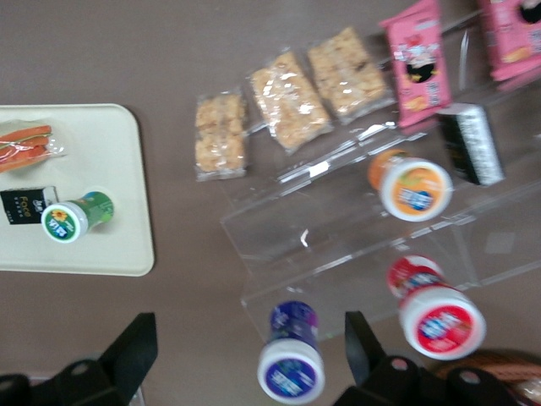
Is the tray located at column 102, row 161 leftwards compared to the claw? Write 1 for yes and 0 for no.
1
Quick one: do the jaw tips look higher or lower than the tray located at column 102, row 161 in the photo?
lower
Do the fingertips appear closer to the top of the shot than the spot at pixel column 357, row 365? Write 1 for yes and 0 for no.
1
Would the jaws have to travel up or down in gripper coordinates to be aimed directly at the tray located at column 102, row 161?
up
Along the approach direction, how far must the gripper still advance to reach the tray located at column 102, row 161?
34 centimeters
